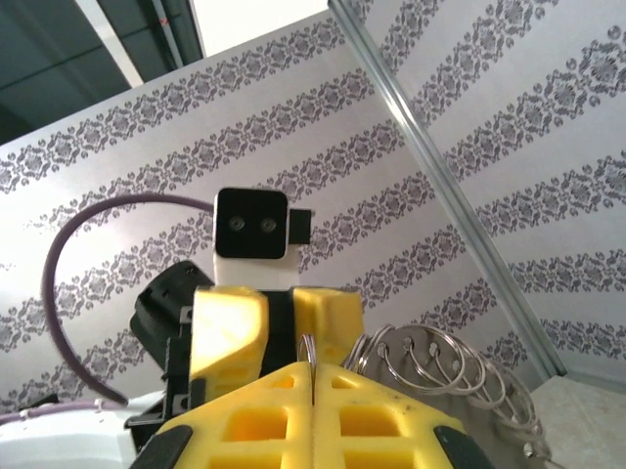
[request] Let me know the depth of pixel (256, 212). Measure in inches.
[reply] 9.0 in.
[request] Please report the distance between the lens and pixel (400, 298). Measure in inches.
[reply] 31.9 in.
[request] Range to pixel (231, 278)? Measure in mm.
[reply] 228 mm.
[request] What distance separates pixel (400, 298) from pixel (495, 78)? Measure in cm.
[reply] 44.5 cm.
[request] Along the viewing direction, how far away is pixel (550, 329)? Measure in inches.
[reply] 31.1 in.
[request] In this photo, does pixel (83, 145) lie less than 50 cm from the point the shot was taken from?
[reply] No.
